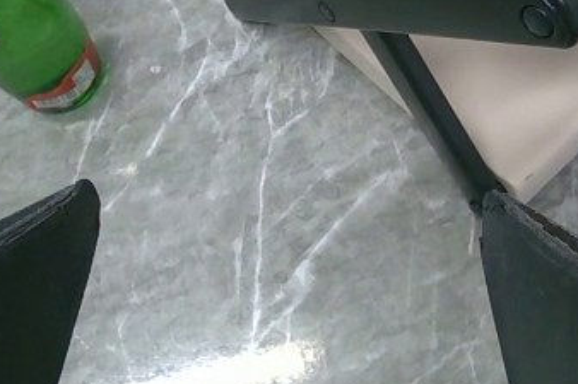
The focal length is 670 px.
Input: Suppose another picture is butted against this photo's left edge. Is the green bottle near column 5, row 14 nearer that shared border than the opposite edge?
Output: yes
Input: If the picture loses rows of pixels from its top, does the green bottle near column 5, row 14 outlast the bottom tier near column 530, row 104?
Output: no
Input: Which direction, right or left, do you sweep the bottom tier near column 530, row 104 to get it closer to the gripper, as the camera sees it?
Output: left
Input: After turning the image 90 degrees counterclockwise, is the bottom tier near column 530, row 104 above or below the green bottle near column 5, row 14?
Output: above
